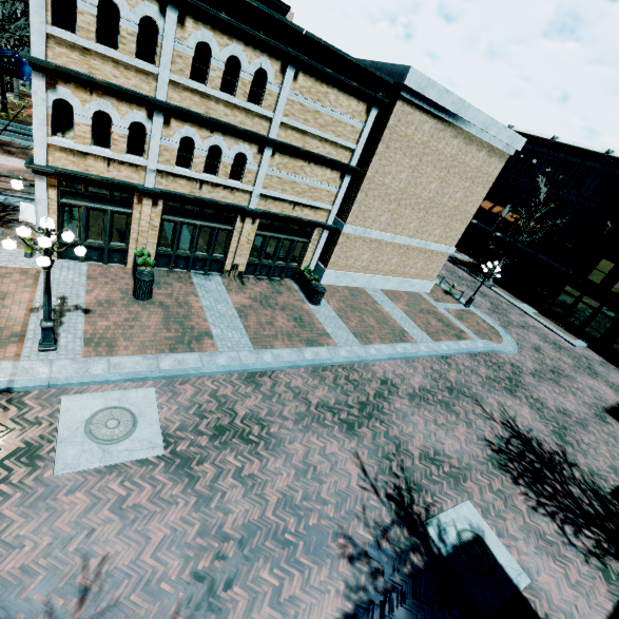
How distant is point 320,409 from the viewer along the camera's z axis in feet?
35.7

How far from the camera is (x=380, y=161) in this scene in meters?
15.5

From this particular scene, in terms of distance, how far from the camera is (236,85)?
37.1 feet

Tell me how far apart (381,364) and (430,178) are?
33.8 ft

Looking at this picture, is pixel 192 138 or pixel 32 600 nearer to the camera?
pixel 32 600

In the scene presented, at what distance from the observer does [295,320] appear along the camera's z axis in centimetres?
1454

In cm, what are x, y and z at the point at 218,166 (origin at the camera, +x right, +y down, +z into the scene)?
(-344, -546, 1266)

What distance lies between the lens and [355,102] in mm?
13308

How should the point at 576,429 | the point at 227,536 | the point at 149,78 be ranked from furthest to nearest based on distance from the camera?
the point at 576,429 > the point at 149,78 > the point at 227,536

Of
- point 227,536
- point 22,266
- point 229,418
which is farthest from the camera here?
point 22,266

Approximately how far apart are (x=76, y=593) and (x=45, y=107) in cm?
1160

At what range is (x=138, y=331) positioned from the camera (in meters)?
10.7

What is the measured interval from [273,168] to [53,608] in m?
13.4

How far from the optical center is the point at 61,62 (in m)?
9.13

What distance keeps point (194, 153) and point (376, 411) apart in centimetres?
1115

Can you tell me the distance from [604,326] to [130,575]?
108 ft

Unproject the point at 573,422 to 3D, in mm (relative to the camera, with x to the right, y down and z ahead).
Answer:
(12354, 5259, 15894)

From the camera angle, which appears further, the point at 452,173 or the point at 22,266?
the point at 452,173

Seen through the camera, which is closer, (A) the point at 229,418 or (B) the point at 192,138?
(A) the point at 229,418

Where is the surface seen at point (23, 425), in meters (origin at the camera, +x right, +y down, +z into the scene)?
(-6.17, 2.49, 7.43)

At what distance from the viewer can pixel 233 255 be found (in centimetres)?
1511

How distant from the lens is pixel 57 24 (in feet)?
28.8

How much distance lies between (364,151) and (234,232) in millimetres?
7303
